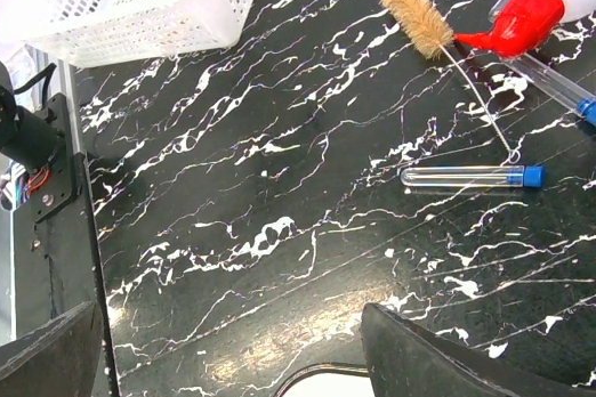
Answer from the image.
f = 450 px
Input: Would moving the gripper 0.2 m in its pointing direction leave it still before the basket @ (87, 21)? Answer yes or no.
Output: Yes
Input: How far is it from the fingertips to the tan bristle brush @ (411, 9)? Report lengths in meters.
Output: 0.334 m
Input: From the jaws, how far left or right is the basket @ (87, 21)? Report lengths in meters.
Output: Left by 0.146 m
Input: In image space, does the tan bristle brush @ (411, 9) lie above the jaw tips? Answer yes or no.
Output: Yes
